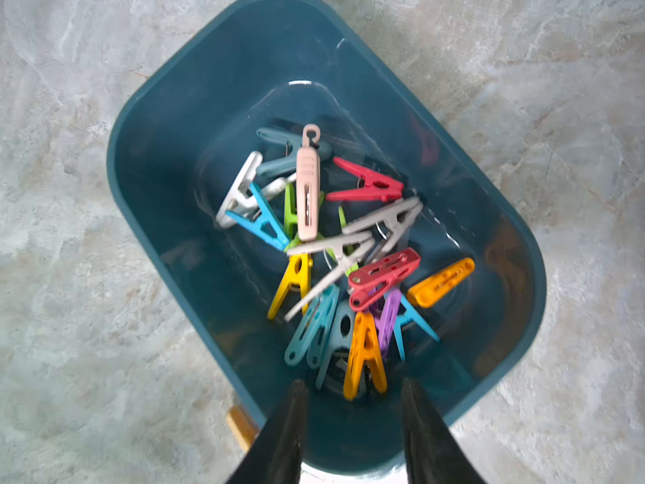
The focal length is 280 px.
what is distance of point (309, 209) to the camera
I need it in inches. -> 7.3 in
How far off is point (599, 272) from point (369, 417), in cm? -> 18.0 cm
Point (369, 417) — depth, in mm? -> 161 mm
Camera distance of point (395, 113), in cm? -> 15.7 cm
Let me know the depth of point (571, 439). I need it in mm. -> 171 mm
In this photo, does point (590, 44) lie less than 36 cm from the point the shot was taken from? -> Yes
